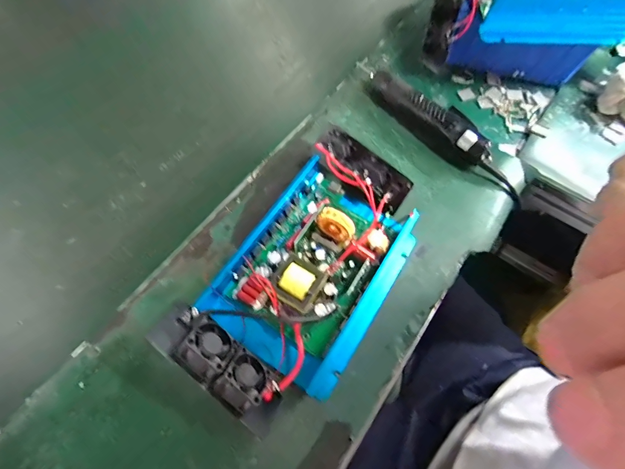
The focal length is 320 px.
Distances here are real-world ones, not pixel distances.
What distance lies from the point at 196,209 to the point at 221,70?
22.21 inches

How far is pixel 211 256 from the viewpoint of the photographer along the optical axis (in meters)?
0.387

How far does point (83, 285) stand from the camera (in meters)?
1.099

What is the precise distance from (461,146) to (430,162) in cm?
4.3

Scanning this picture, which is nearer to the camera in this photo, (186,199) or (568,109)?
(568,109)

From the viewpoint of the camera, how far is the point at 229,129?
135.4 centimetres

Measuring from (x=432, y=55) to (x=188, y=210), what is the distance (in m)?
1.138

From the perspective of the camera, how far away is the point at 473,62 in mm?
497

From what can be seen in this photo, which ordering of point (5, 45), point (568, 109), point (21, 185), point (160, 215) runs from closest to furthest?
point (568, 109)
point (5, 45)
point (21, 185)
point (160, 215)

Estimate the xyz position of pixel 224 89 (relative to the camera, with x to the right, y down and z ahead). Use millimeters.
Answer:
(-350, -577, 1275)

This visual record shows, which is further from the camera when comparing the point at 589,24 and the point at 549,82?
the point at 549,82

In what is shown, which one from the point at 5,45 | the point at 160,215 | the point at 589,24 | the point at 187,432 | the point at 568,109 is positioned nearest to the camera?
the point at 187,432

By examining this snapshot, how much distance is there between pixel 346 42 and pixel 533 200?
1.242m

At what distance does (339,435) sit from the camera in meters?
0.323

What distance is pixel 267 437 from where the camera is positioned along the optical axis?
303 millimetres

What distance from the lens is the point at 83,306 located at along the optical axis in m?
1.082

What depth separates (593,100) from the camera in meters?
0.492

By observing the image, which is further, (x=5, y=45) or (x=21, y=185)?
(x=21, y=185)

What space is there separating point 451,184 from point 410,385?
30.7 centimetres

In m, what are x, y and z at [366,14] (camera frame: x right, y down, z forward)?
(0.236, -0.954, 1.388)

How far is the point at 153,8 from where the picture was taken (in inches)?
41.38

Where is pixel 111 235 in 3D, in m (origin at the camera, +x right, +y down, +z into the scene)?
(-0.760, 0.004, 1.209)

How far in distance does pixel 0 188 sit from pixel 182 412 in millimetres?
1092
